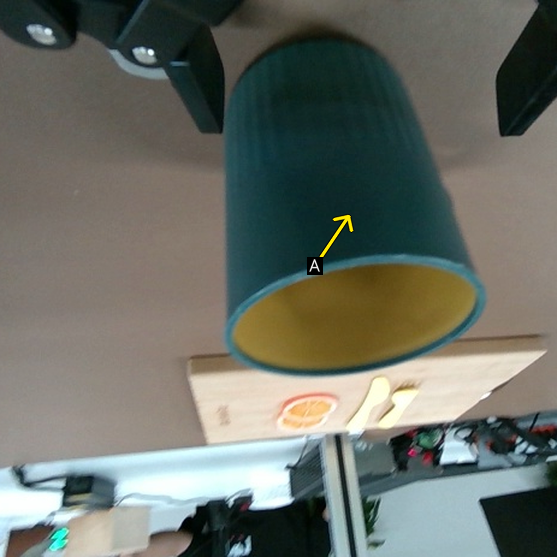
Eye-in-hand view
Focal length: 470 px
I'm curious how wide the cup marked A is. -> about 7.0cm
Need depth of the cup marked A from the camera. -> about 12.0cm
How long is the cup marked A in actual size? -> about 11.6cm
